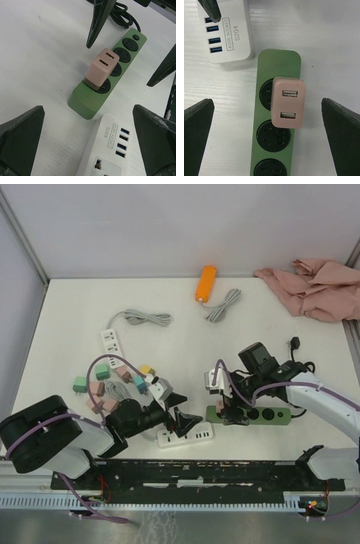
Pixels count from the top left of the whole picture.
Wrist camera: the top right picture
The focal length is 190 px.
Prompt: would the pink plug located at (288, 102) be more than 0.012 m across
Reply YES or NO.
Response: YES

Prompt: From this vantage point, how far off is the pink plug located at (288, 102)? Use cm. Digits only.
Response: 15.2

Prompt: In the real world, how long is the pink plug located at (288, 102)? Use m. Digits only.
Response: 0.042

